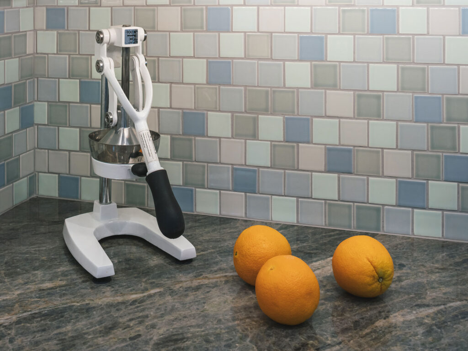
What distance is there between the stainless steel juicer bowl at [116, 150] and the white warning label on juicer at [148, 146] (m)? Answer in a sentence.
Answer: A string stretched from the stainless steel juicer bowl at [116, 150] to the white warning label on juicer at [148, 146] would measure 0.08m.
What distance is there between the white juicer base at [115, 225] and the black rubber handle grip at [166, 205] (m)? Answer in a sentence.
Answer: A string stretched from the white juicer base at [115, 225] to the black rubber handle grip at [166, 205] would measure 0.24m.
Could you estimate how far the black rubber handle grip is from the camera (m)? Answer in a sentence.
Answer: Relative to the camera, the black rubber handle grip sits at a depth of 1.31m.
